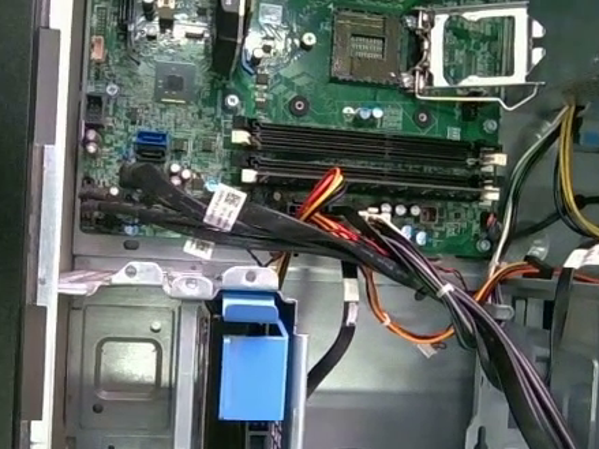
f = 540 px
Pixel (460, 199) is at a depth of 334 mm.
Pixel (587, 77) is at a depth of 296 mm.
Pixel (465, 309) is at a depth of 265 mm.
Pixel (49, 157) is at a depth of 144 mm.
Pixel (6, 127) is at a depth of 136 mm.
